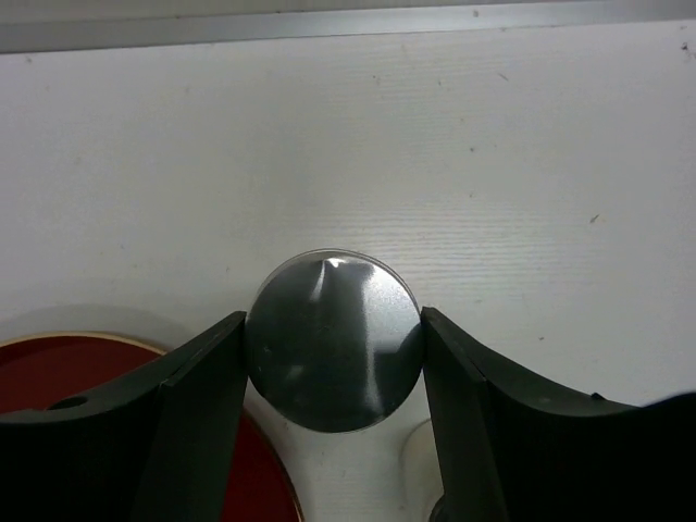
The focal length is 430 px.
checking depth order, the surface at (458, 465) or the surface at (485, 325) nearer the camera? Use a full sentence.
Between the surface at (458, 465) and the surface at (485, 325), the one that comes first in depth is the surface at (458, 465).
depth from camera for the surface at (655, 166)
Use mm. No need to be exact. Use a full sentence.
Relative to the camera, the surface at (655, 166) sits at a depth of 302 mm.
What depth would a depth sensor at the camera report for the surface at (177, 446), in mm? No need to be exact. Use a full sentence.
The depth of the surface at (177, 446) is 85 mm.
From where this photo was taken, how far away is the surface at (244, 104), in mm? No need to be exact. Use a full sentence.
The camera is separated from the surface at (244, 104) by 307 mm.
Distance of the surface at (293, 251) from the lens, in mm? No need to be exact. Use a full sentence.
Measured from the camera, the surface at (293, 251) is 299 mm away.
